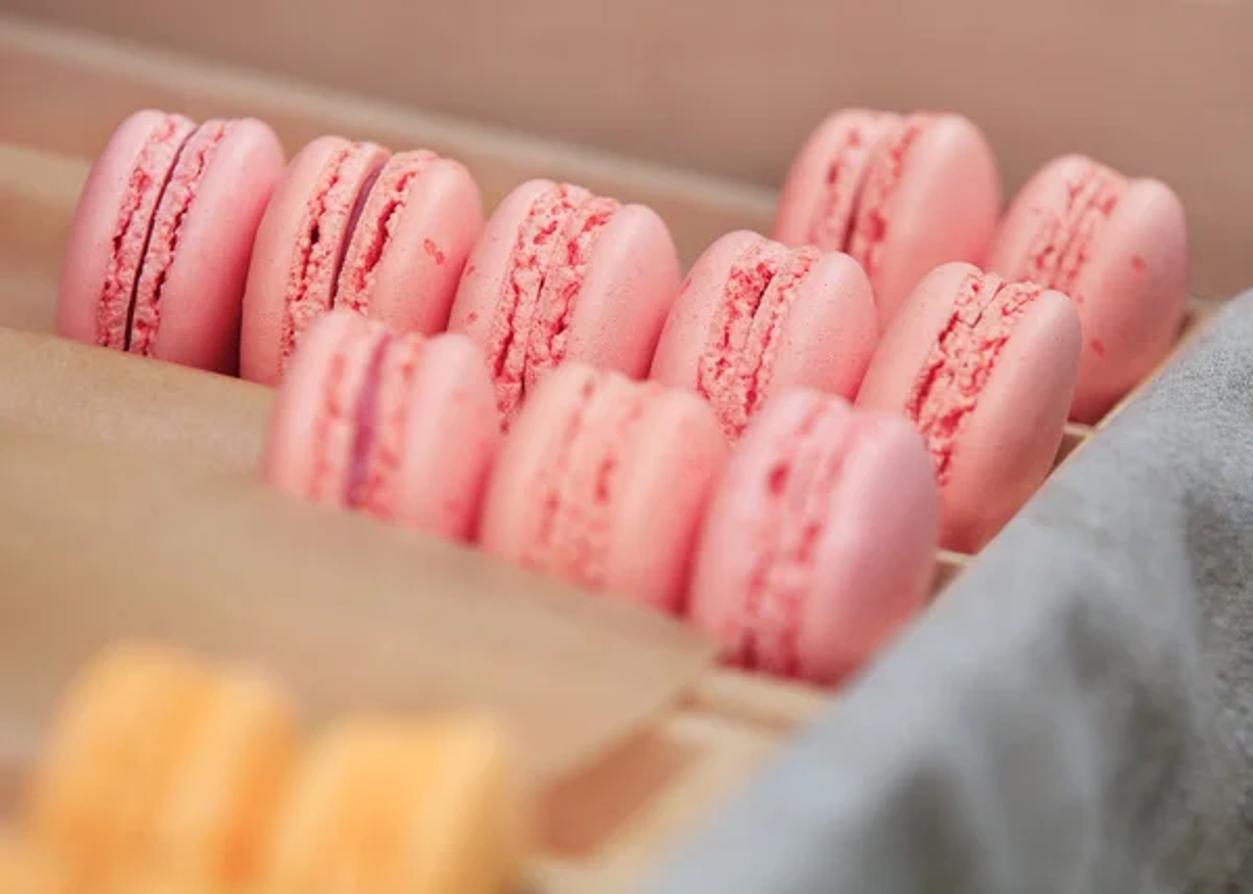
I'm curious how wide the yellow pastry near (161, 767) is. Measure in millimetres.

roughly 38 mm

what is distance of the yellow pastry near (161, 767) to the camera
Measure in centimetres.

About 35.7 cm from the camera.

